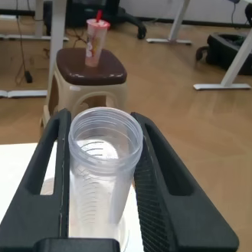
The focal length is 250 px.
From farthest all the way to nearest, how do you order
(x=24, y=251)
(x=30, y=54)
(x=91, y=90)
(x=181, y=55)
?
(x=181, y=55)
(x=30, y=54)
(x=91, y=90)
(x=24, y=251)

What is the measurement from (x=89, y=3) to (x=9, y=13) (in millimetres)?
903

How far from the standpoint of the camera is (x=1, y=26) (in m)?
2.317

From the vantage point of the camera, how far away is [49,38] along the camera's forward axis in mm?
2281

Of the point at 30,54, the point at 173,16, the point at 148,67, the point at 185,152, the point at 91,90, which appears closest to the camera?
the point at 91,90

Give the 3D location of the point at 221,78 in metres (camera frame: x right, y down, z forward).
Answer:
(0.824, -0.420, 2.398)

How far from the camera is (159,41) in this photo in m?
2.776

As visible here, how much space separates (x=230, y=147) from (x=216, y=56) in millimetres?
1189

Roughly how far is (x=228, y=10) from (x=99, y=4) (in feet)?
6.327

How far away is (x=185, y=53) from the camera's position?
2.700 metres

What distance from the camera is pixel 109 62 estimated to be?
1112 millimetres

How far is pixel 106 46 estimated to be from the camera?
2418mm

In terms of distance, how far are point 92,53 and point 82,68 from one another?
2.97 inches

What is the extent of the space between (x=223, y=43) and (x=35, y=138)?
190.9 centimetres

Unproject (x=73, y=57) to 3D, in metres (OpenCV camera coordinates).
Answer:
(-0.231, -0.301, 1.080)

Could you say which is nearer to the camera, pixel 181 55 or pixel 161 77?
pixel 161 77

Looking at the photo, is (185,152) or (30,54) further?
(30,54)

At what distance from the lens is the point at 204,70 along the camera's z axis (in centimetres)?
247.4

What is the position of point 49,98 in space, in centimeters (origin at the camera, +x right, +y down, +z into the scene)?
(-40.1, -14.5, 125.9)

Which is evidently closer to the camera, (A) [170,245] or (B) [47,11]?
(A) [170,245]

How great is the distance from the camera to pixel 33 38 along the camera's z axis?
2235mm

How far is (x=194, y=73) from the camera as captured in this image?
2.352 metres

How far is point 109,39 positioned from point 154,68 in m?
0.633
